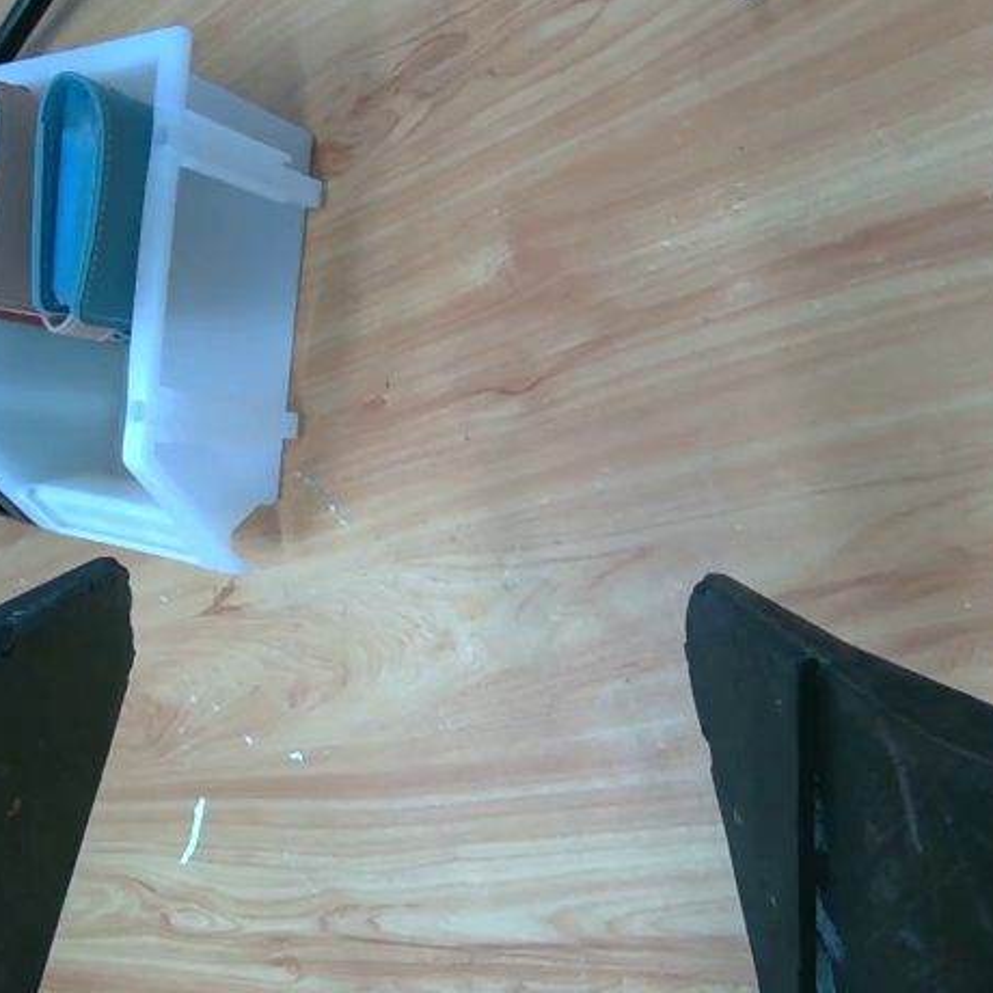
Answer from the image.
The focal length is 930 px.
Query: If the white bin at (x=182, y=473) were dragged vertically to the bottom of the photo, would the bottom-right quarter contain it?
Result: no
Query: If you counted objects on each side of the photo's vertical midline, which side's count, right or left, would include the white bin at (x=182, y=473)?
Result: left
